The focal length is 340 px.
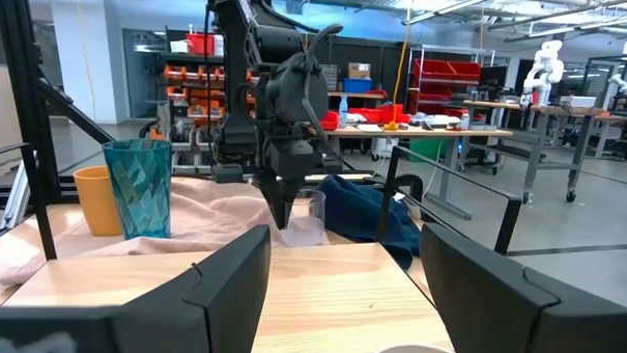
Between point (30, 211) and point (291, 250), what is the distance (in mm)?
526

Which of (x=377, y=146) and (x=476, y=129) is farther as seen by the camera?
(x=377, y=146)

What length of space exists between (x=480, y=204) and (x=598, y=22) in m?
3.835

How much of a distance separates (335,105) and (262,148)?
3.696 meters

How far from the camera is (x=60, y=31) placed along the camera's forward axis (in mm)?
4418

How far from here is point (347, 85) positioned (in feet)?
14.243

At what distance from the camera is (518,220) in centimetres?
274.3

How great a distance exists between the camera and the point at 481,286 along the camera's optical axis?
7.3 centimetres

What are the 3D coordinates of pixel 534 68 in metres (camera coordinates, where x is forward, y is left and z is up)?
(3.131, -2.062, 1.011)

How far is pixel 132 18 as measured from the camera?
455.1cm

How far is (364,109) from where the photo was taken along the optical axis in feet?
8.782

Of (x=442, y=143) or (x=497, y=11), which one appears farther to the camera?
(x=497, y=11)

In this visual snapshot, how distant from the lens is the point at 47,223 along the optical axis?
0.368 meters

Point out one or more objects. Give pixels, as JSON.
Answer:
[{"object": "glass", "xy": [306, 222]}]

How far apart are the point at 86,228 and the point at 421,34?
5.241 meters

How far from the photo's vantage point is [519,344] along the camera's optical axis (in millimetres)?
62

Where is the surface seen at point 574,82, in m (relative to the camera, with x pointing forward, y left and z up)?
(4.927, -3.842, 1.379)

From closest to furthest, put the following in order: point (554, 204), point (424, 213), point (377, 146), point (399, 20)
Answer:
point (424, 213)
point (554, 204)
point (377, 146)
point (399, 20)
